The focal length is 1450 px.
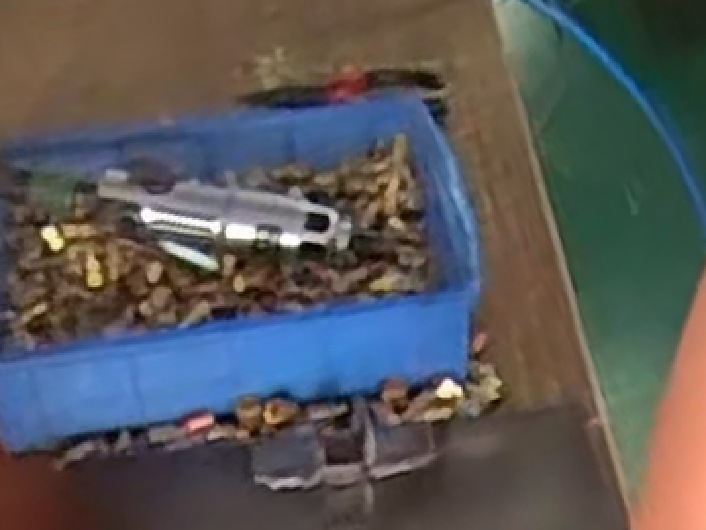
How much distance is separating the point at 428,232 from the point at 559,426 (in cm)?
15.7

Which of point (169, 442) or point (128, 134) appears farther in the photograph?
point (128, 134)

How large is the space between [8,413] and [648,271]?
5.102 feet

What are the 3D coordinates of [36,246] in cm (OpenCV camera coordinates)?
(-19.9, -1.2, 92.8)

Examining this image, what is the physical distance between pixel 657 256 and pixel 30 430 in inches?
60.50

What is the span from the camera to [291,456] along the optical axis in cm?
82.8

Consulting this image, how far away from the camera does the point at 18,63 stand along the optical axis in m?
1.103

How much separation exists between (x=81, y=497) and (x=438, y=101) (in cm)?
43.0

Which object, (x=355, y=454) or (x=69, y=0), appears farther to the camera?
(x=69, y=0)

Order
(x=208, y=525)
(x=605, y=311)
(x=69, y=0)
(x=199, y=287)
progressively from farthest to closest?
(x=605, y=311) > (x=69, y=0) > (x=199, y=287) > (x=208, y=525)

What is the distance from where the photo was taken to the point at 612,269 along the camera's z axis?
2.253 metres

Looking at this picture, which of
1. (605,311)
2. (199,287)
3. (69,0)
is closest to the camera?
(199,287)

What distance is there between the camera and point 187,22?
113.1 centimetres

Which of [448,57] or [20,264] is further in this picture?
[448,57]

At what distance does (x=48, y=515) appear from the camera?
2.648 ft

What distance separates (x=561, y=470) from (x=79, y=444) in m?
0.277

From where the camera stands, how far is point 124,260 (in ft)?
2.982

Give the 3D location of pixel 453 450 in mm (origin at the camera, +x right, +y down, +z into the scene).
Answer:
(57, 104, 814)

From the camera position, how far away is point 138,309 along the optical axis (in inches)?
35.82

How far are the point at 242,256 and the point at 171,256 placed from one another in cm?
4.4

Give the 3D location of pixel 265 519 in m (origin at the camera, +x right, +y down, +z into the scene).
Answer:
(-0.047, 0.138, 0.799)

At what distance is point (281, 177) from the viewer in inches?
37.96

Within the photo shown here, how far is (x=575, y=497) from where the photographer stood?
808 mm
